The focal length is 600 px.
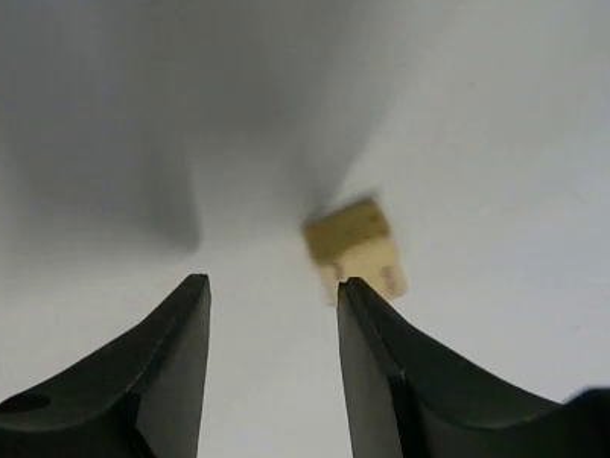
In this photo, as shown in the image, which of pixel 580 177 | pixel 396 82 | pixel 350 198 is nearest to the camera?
pixel 396 82

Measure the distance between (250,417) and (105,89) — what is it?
0.538 ft

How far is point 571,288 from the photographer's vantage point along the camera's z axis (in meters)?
0.241

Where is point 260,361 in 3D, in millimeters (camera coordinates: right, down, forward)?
(-16, 47, 214)

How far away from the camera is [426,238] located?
7.36 inches

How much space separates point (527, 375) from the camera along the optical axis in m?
0.295

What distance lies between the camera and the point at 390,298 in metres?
0.202

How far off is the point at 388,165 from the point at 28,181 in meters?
0.088

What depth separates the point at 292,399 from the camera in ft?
0.795

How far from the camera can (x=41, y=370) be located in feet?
0.591

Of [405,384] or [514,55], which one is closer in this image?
[405,384]

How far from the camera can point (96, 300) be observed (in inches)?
6.45

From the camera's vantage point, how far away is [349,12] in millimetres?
121

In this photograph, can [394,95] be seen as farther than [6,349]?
No

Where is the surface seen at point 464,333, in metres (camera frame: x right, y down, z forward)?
(0.064, 0.042, 0.244)

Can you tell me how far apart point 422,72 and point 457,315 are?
11.8 centimetres

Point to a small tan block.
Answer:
(355, 245)

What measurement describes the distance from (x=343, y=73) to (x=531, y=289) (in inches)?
5.48
